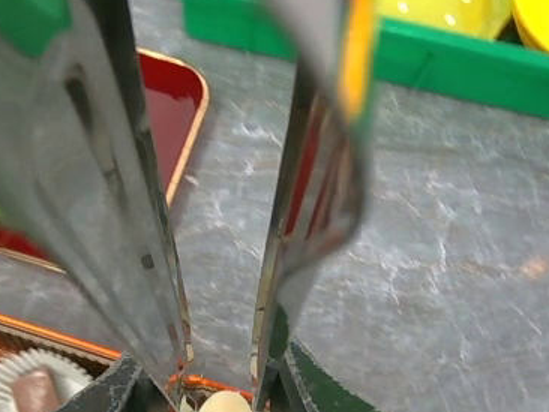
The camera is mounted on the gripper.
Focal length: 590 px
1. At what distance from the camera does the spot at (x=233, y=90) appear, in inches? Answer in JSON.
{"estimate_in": 16.7}
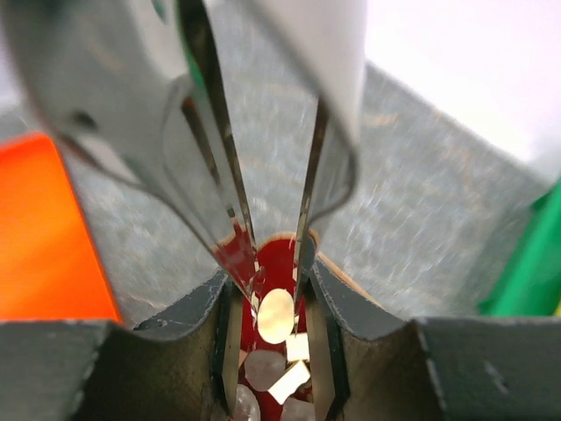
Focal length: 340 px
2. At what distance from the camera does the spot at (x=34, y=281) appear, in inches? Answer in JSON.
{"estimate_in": 12.7}
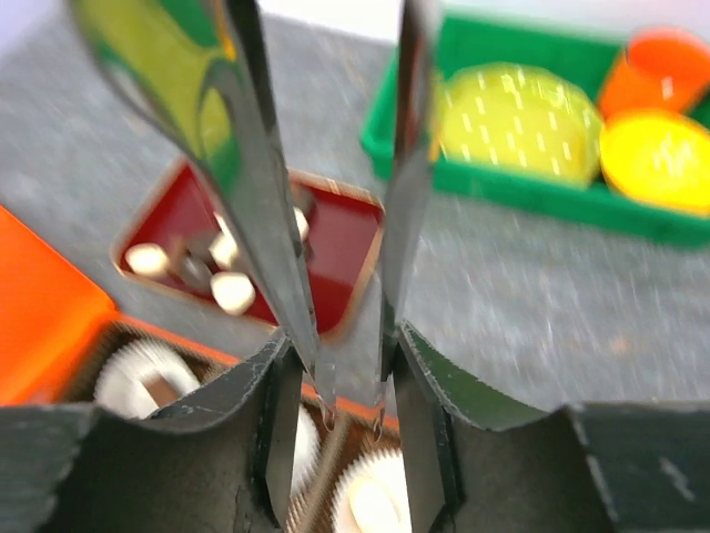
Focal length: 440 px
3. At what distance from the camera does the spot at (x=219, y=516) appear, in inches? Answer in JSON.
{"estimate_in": 2.5}
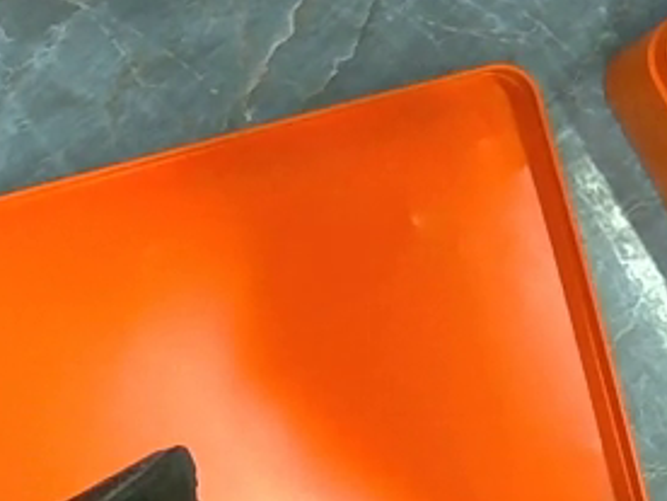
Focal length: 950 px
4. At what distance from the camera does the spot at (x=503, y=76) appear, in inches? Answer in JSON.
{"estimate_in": 13.5}
